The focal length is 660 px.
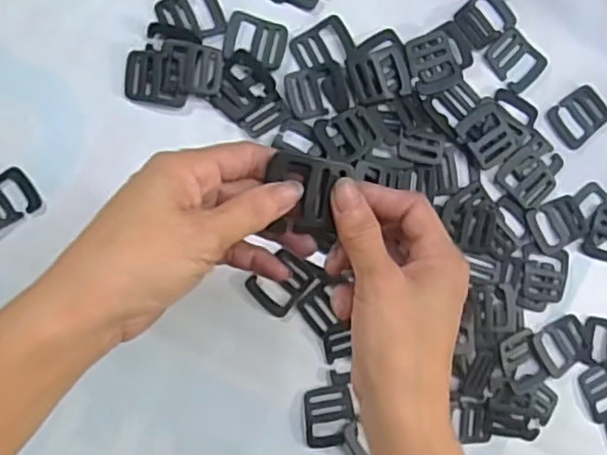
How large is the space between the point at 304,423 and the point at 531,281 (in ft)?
0.658

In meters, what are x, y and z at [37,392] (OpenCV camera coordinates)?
(-0.102, 0.064, 0.273)

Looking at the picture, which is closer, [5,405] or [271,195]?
[5,405]

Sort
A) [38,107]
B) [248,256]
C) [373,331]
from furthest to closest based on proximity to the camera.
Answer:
[38,107] → [248,256] → [373,331]

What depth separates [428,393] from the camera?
0.950 ft

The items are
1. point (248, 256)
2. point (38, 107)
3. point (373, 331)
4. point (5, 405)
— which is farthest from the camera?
point (38, 107)

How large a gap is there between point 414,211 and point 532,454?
0.279 metres

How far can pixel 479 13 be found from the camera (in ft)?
1.609

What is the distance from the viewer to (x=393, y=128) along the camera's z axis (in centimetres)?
48.1

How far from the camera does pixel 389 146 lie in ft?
1.580

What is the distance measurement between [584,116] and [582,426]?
0.796 feet

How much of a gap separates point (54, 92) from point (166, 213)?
0.242 m

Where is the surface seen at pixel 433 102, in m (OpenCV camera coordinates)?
(0.099, -0.094, 0.488)

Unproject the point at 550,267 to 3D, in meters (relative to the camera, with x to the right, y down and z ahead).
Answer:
(0.191, 0.031, 0.494)

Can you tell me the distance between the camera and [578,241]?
1.623 ft

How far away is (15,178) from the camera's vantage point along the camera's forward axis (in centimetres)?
47.4

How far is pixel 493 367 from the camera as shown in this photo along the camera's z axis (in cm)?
49.0

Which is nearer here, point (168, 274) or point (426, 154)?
point (168, 274)

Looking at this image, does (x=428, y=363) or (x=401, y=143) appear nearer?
(x=428, y=363)

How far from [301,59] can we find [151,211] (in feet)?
0.785

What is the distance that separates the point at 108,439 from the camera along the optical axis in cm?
48.5

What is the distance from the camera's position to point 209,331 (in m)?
0.486

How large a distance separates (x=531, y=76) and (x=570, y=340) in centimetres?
20.7
